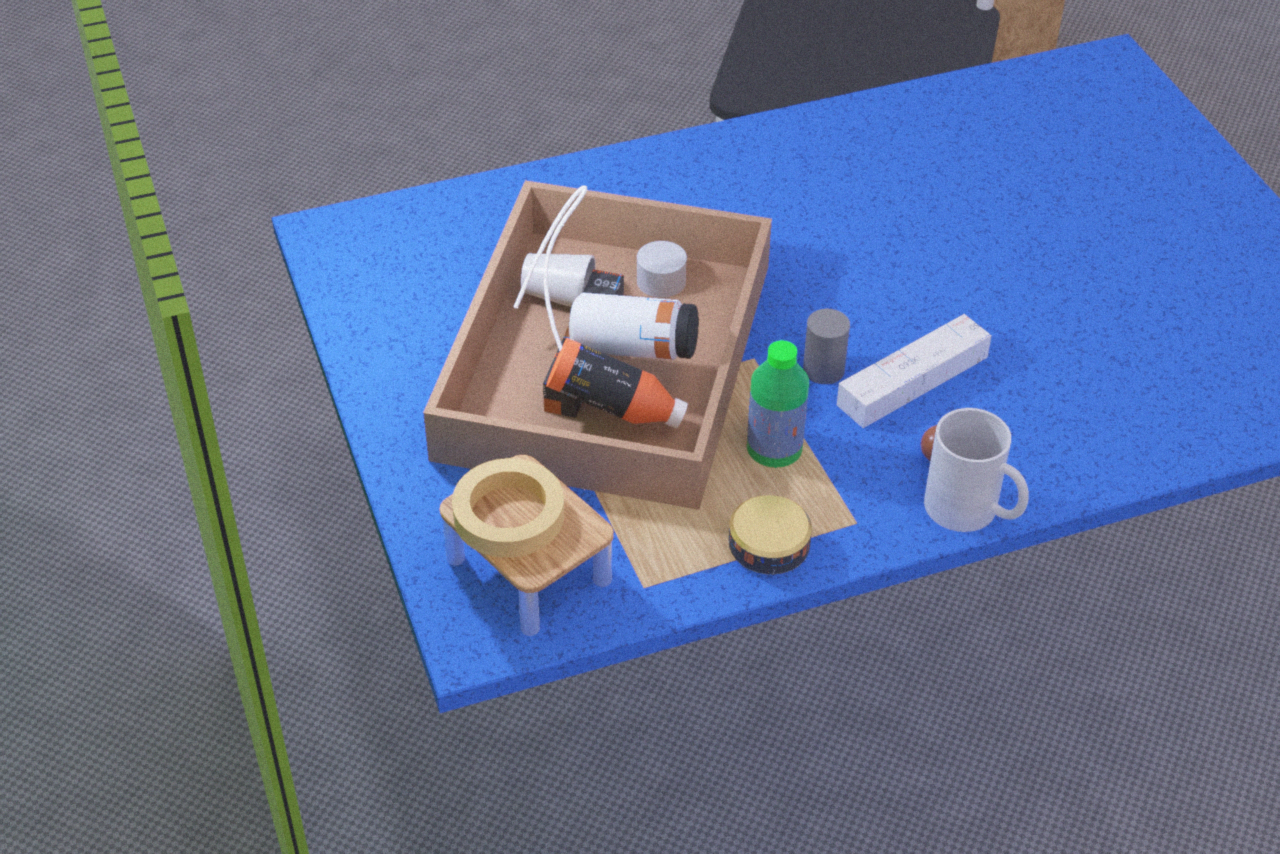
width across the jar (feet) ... 0.2
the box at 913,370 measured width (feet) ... 0.2
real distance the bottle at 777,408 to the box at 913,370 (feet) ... 0.7
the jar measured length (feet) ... 0.5
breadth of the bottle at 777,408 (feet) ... 0.2
